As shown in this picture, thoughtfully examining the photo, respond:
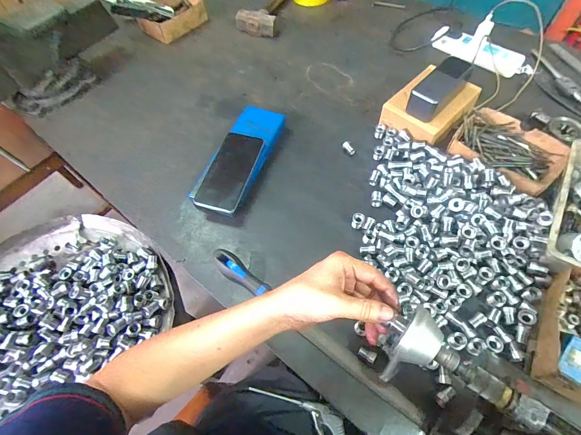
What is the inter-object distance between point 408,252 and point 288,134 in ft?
1.07

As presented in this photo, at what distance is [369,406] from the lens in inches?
15.81

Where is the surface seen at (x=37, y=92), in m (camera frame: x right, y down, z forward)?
(-0.591, -0.292, 0.725)

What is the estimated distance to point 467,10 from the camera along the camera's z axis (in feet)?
5.86

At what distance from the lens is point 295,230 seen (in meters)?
0.54

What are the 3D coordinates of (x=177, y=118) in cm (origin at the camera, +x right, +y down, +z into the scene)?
(-24.8, -21.7, 68.3)

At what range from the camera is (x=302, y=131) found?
644mm

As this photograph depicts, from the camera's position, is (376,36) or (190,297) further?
(190,297)

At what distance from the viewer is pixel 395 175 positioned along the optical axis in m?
0.57

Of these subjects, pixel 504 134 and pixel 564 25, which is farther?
pixel 564 25

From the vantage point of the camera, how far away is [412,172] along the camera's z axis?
0.57m

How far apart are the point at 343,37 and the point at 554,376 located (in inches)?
32.41

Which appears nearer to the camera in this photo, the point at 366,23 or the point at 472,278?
the point at 472,278

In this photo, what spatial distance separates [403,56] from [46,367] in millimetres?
951

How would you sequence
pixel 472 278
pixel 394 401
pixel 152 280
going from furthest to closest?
pixel 152 280 > pixel 472 278 > pixel 394 401

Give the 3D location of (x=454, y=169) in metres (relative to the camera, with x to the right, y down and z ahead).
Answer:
(0.278, -0.081, 0.525)

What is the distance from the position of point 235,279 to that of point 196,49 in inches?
25.85

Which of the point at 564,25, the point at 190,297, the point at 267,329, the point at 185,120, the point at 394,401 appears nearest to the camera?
the point at 267,329

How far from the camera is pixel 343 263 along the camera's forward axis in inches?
12.13

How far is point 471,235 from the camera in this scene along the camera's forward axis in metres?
0.48

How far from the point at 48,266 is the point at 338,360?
0.52 metres

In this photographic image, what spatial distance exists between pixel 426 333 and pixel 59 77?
0.91 m

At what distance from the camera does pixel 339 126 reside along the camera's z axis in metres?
0.66
